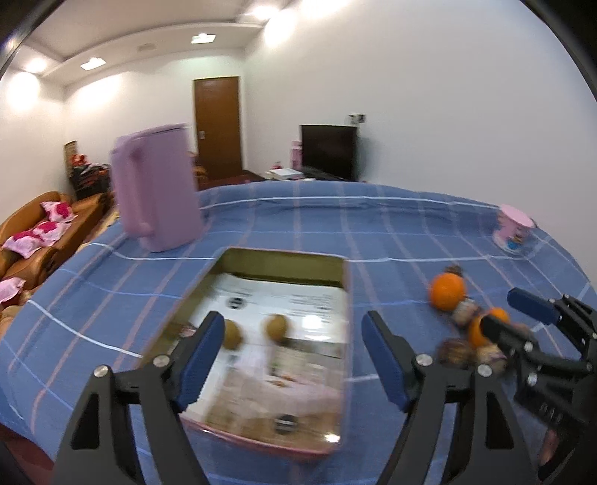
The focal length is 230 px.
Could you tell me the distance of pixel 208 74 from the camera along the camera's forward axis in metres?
3.004

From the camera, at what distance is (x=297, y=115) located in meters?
2.253

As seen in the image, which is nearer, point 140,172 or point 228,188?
point 140,172

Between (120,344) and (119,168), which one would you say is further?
(119,168)

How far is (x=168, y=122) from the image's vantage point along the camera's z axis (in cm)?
311.4

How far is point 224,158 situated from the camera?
400.6cm

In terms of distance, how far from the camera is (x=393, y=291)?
264mm

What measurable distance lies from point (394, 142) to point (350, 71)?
0.760m

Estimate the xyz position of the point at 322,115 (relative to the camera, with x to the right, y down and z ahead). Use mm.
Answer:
(293, -1342, 1891)

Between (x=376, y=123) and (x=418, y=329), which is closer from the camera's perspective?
(x=418, y=329)

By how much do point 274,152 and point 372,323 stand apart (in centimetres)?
332.5

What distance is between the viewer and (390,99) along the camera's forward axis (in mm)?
1184

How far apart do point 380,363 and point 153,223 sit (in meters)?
0.380

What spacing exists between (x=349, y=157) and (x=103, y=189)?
3626mm

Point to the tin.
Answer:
(343, 284)

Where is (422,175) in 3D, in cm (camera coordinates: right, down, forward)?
(82.1, -50.0, 120.1)

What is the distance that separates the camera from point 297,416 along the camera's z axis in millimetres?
143

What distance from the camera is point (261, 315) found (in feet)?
0.777
